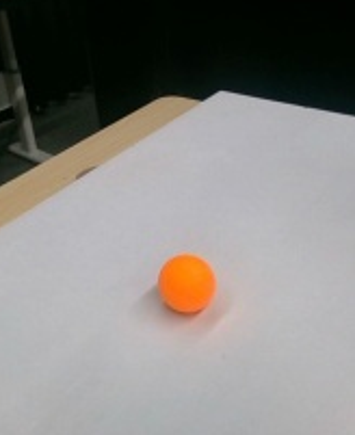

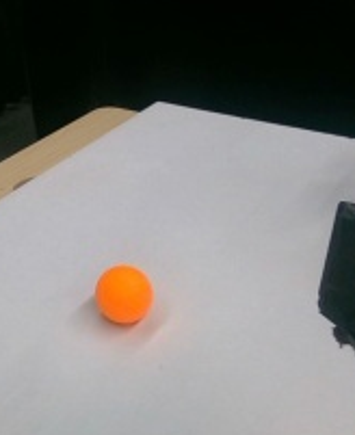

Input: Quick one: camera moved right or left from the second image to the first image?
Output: Left
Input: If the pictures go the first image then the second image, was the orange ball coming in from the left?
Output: No
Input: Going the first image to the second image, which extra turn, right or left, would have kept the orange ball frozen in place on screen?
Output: Left
